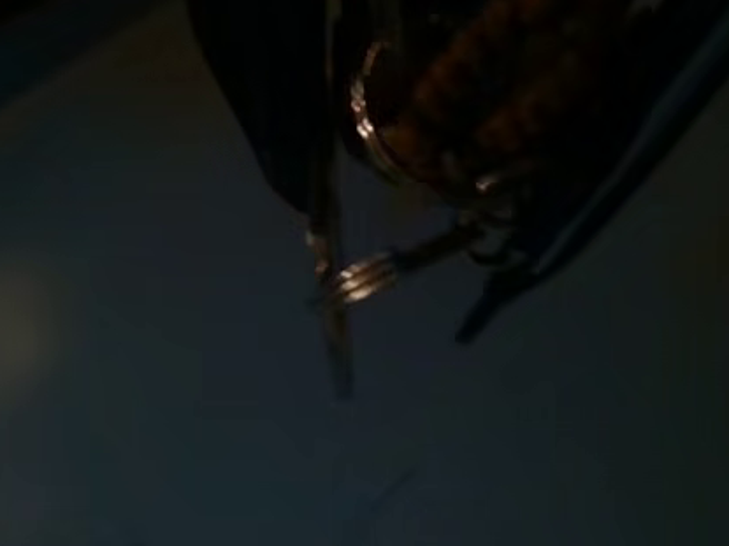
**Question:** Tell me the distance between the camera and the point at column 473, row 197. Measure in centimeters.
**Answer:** 8.4 cm.

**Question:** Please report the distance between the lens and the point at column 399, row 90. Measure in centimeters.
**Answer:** 8.0 cm.

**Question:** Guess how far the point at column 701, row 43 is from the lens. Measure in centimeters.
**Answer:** 7.3 cm.

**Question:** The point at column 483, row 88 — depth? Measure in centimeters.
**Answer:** 7.6 cm.

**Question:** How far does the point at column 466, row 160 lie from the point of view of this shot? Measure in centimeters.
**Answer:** 8.2 cm.

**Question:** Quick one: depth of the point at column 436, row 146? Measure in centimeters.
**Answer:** 8.2 cm.

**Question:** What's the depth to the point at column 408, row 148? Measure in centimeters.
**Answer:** 8.2 cm.

